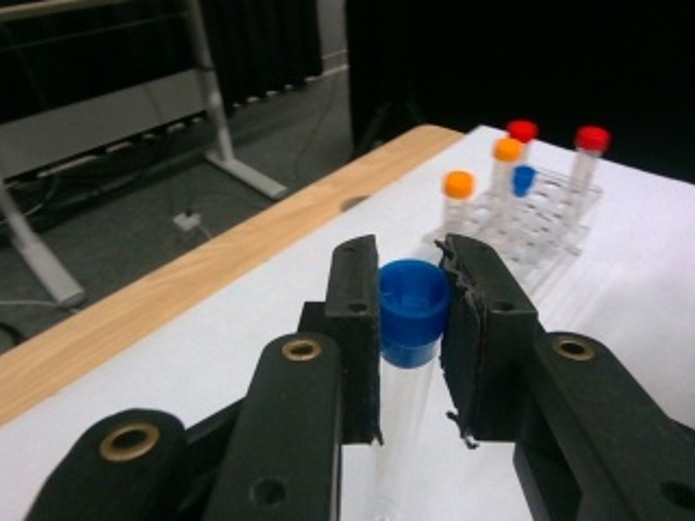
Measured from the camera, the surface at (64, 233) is 64.5 inches away.
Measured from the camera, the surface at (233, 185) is 71.9 inches away.
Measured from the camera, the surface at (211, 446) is 2.6 inches away.
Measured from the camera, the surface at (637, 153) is 37.2 inches away.
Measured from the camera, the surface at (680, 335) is 14.0 inches away.
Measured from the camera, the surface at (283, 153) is 79.5 inches away.
